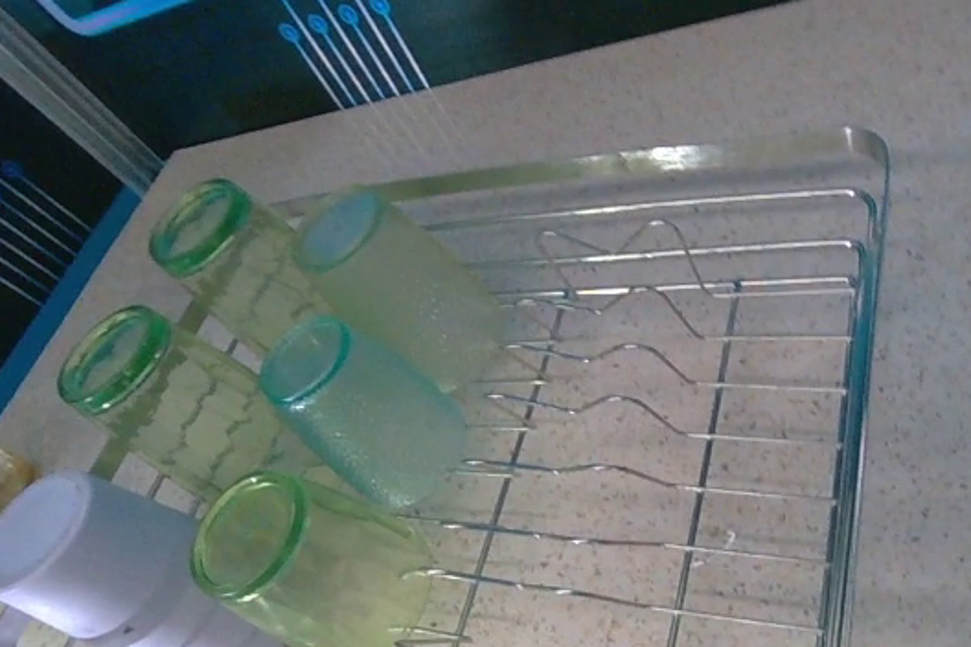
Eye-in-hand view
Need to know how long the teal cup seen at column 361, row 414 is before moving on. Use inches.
approximately 4.5in

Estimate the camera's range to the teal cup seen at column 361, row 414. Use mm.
approximately 359mm

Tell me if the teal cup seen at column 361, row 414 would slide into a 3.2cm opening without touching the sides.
nope

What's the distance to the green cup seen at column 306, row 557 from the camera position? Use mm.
approximately 315mm

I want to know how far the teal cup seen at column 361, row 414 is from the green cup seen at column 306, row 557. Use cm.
approximately 7.8cm

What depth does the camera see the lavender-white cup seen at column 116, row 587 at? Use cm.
approximately 32.0cm

